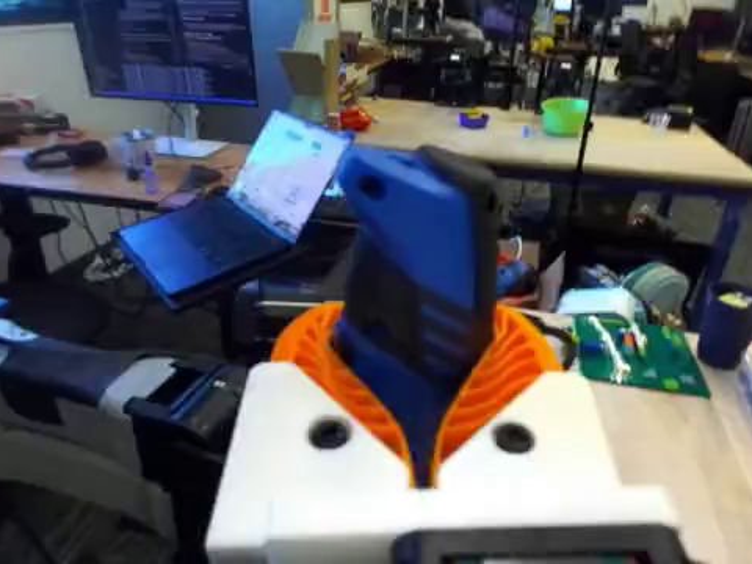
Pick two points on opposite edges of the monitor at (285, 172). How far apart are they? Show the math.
Physical size ≈ 21.8 cm
Edges: (259, 219), (313, 125)
Apparent size = √((313 − 259)² + (219 − 125)²) = 108 px
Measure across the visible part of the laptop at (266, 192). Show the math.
Physical size ≈ 43.1 cm
Edges: (151, 281), (339, 137)
Apparent size = √((339 − 151)² + (281 − 137)²) = 237 px
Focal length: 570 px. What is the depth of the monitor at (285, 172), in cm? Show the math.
Depth = focal length × physical size ÷ apparent size = 570 × 21.8 ÷ 108 = 115.1 cm
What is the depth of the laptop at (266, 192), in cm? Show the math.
Depth = focal length × physical size ÷ apparent size = 570 × 43.1 ÷ 237 = 103.7 cm
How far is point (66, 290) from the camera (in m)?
1.767
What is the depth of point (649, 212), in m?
3.025
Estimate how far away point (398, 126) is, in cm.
274.3
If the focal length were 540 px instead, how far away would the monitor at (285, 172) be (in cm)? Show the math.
Depth = focal length × physical size ÷ apparent size = 540 × 21.8 ÷ 108 = 109.0 cm
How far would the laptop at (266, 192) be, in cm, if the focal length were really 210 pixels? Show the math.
Depth = focal length × physical size ÷ apparent size = 210 × 43.1 ÷ 237 = 38.2 cm
